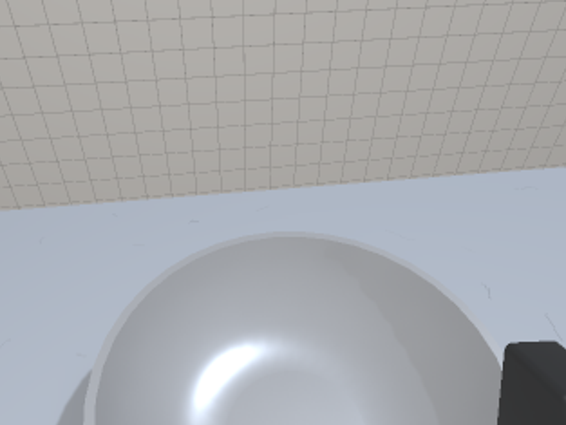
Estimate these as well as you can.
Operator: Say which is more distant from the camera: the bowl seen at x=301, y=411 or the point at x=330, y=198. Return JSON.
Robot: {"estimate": "point at x=330, y=198"}
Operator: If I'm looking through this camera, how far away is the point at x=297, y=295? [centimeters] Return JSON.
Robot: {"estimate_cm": 19.9}
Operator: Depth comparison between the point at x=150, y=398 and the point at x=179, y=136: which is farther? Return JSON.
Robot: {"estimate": "point at x=179, y=136"}
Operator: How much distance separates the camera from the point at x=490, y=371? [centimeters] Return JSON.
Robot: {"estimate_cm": 15.7}
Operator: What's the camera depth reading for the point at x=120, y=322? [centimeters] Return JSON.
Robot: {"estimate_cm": 15.8}
